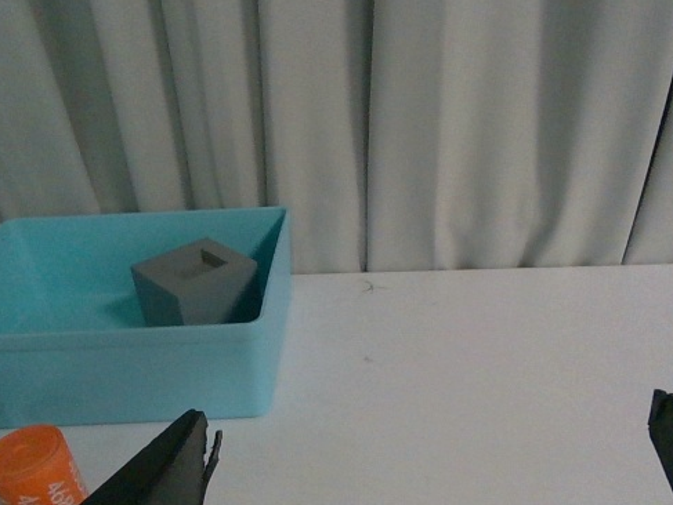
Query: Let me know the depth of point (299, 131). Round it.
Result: 60 centimetres
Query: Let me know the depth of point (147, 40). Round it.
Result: 57 centimetres
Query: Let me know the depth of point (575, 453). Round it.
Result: 42 centimetres
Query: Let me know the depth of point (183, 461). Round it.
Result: 9 centimetres
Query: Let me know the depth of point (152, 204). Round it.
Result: 65 centimetres
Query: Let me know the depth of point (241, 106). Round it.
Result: 59 centimetres
